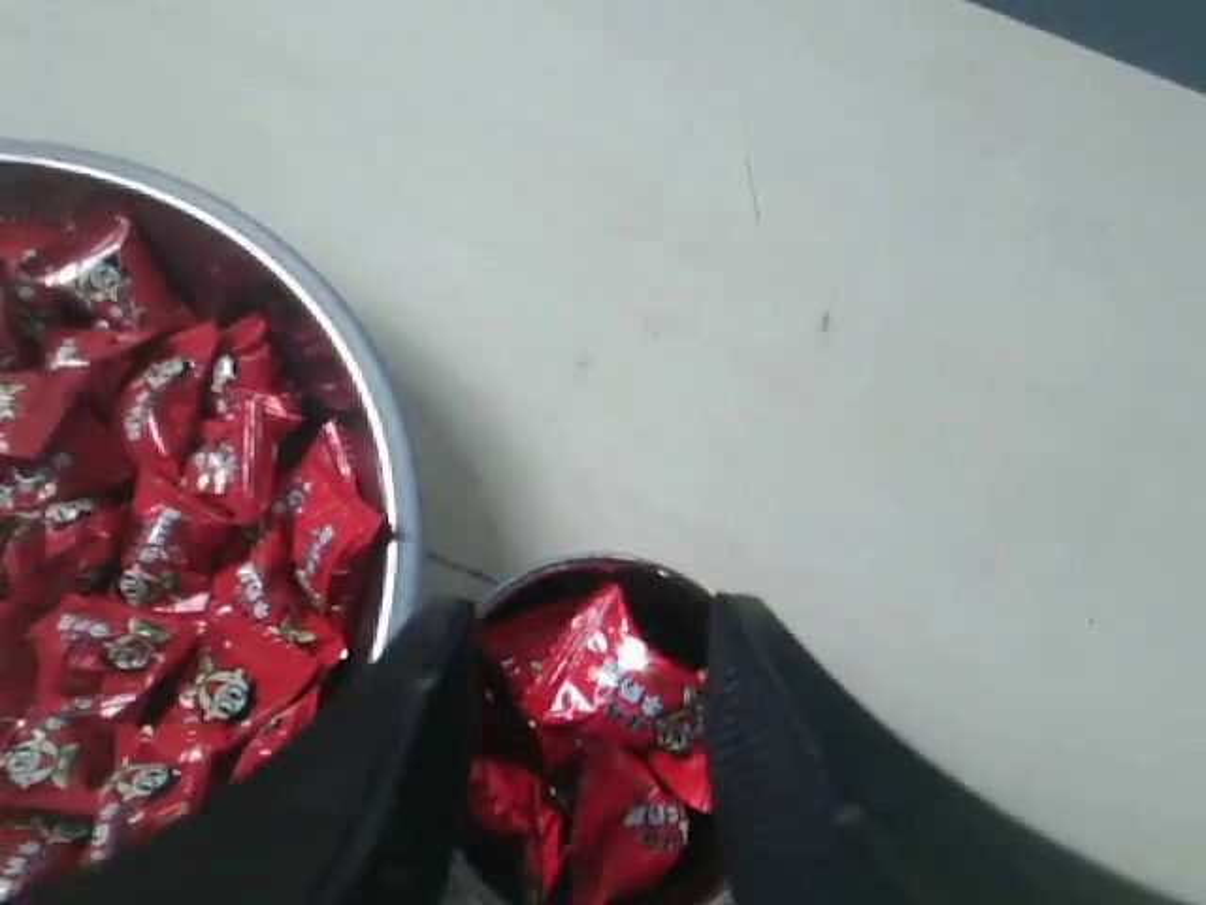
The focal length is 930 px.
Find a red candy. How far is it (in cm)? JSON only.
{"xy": [157, 413], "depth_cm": 24.0}
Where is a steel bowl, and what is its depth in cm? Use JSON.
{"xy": [228, 264], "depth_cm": 25.2}
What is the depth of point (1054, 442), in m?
0.298
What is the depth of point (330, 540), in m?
0.219
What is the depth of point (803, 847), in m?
0.074
